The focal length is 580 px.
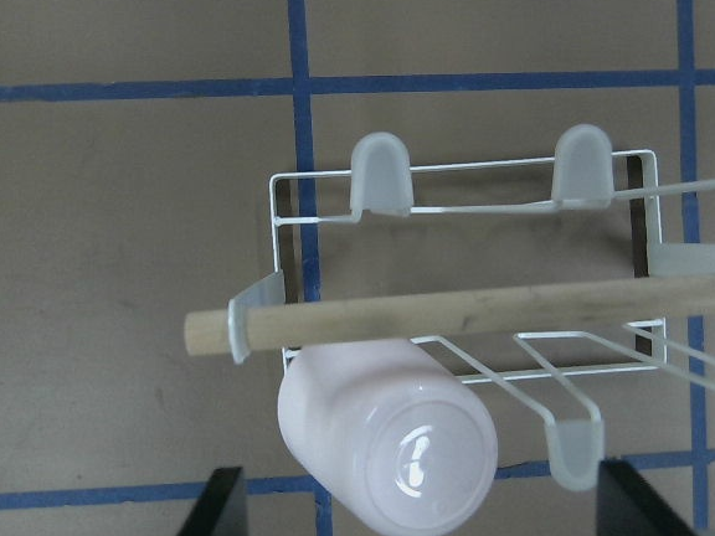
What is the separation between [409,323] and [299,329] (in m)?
0.033

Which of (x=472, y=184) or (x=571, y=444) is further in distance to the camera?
(x=472, y=184)

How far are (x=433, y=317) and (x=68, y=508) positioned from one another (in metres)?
0.290

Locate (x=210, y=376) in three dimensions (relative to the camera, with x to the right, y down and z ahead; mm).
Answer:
(-87, 64, 345)

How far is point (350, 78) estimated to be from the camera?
13.32 inches

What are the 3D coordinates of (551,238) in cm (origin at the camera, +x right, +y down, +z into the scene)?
(11.8, -1.8, 34.7)

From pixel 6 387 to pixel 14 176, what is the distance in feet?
0.403

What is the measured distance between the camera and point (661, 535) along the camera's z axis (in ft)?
0.362

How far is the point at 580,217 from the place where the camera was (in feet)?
1.136

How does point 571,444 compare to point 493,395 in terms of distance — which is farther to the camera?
point 493,395

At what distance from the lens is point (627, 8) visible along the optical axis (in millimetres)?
340

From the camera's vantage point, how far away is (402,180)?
0.188 m

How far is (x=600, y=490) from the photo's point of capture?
5.57 inches

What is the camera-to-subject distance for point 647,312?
176mm

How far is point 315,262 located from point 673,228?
8.62 inches

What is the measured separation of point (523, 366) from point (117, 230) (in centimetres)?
25.4

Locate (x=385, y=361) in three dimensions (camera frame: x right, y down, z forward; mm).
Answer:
(10, 35, 214)

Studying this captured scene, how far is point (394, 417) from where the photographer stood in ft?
0.614

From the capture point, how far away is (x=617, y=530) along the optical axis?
13.2cm

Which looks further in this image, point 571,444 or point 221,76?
point 221,76

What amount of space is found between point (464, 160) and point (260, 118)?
0.403 ft
